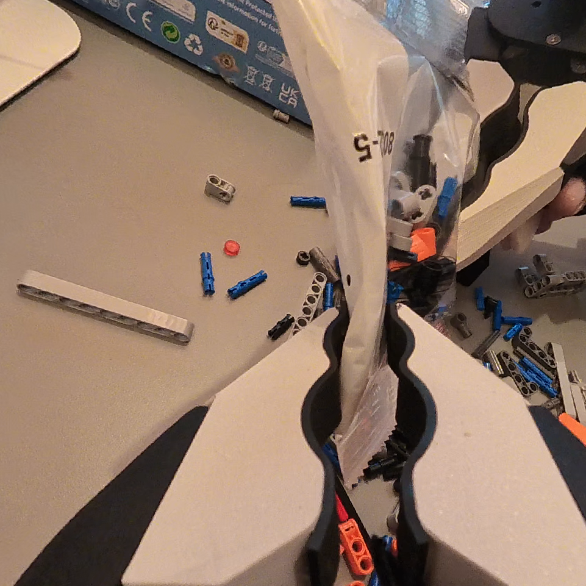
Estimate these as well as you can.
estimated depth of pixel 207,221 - 11.3 inches
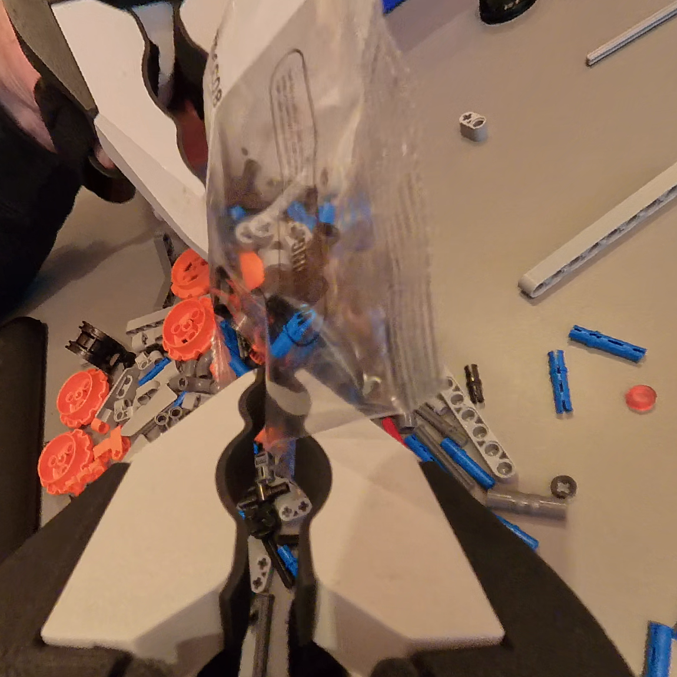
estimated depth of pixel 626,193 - 8.7 inches
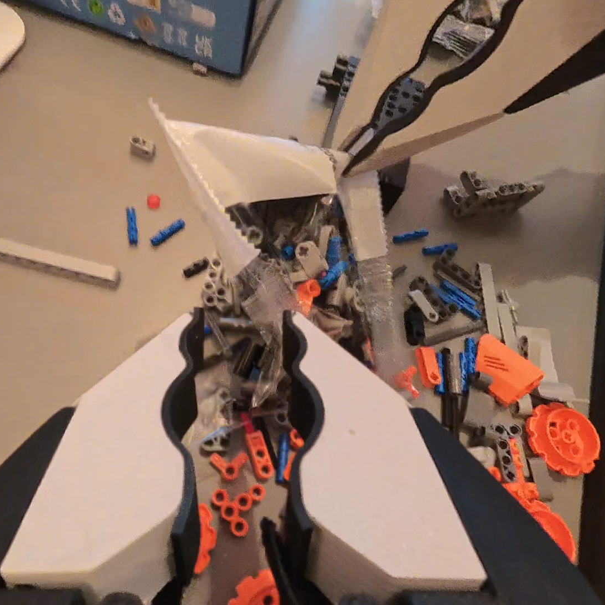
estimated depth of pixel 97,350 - 8.6 inches
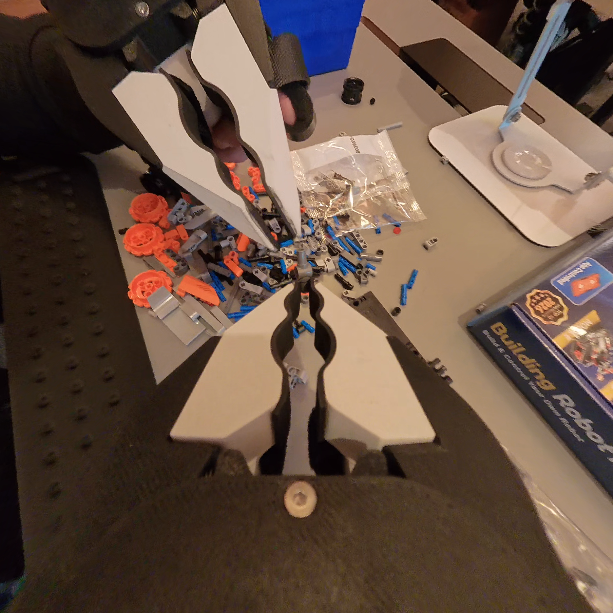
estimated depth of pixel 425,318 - 10.9 inches
